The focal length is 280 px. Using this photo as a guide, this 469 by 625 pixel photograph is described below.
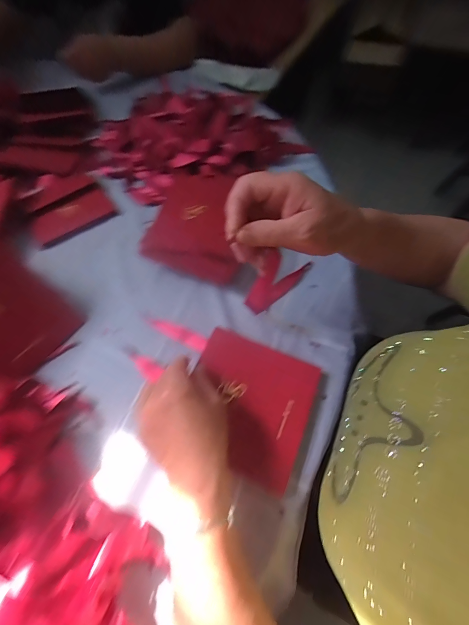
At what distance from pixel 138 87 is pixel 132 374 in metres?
0.83

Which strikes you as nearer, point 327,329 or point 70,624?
point 70,624

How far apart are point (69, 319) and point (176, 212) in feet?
0.70

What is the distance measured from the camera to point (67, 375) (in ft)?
1.14

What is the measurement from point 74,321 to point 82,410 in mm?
122

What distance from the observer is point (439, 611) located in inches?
6.49

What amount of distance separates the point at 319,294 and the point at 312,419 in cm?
17.4

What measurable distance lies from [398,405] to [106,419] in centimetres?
31.4

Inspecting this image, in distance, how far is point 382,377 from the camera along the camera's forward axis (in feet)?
0.93

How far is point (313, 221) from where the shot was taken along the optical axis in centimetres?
22.7

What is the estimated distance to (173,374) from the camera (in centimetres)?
26.4

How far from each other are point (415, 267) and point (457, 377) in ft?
0.44

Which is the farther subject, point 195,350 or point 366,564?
point 195,350

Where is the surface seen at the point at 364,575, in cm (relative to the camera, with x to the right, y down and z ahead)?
(9.7, 19.6, 20.8)

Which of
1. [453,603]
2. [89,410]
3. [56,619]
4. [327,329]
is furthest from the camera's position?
[327,329]

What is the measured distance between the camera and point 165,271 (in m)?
0.41

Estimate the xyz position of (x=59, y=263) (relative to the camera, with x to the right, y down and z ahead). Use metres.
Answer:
(-0.277, -0.078, 0.442)

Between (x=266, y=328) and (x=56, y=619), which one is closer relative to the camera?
(x=56, y=619)

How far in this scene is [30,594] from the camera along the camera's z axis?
0.683 feet

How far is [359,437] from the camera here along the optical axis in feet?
0.89

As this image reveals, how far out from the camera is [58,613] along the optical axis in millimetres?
209

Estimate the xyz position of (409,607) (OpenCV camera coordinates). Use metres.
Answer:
(0.111, 0.187, 0.177)

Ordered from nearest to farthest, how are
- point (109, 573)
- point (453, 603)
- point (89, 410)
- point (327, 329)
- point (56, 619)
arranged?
point (453, 603) → point (56, 619) → point (109, 573) → point (89, 410) → point (327, 329)
